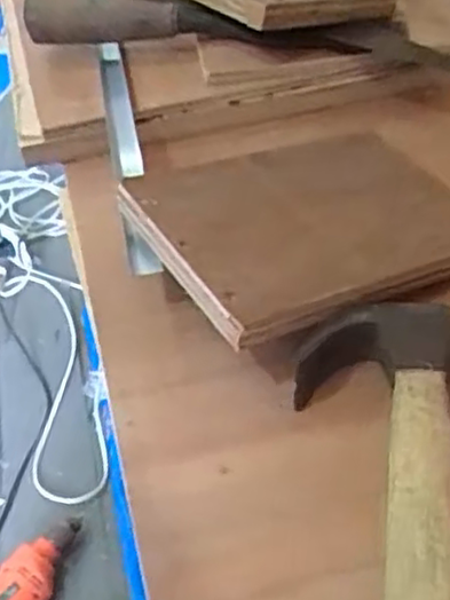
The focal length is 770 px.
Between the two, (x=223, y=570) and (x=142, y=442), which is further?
(x=142, y=442)

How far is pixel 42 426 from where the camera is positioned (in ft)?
5.07

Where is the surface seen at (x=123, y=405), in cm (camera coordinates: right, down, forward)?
(-5.6, 5.8, 42.6)

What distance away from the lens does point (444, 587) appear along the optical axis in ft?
0.96

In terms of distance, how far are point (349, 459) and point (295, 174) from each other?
0.657 ft

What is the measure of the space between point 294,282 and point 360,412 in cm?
7.9

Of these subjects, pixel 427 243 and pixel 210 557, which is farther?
pixel 427 243

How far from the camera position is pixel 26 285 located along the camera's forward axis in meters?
1.83

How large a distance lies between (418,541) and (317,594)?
52 mm

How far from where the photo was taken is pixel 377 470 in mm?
370

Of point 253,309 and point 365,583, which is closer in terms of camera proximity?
point 365,583

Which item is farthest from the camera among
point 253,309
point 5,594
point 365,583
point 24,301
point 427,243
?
point 24,301

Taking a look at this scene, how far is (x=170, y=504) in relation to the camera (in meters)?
0.37

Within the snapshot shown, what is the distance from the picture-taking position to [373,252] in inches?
17.69

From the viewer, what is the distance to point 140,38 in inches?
27.12

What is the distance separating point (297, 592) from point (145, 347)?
0.18m

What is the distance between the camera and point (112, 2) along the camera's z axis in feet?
2.30

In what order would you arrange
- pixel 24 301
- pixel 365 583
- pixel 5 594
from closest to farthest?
pixel 365 583 < pixel 5 594 < pixel 24 301

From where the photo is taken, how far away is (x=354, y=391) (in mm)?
415

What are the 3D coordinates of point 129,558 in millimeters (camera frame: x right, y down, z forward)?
(-161, 437, 1301)

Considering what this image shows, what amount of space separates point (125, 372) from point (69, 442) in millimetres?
1077

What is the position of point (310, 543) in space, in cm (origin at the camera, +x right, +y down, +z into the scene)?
(4.0, 11.2, 35.0)

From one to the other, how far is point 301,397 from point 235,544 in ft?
0.29
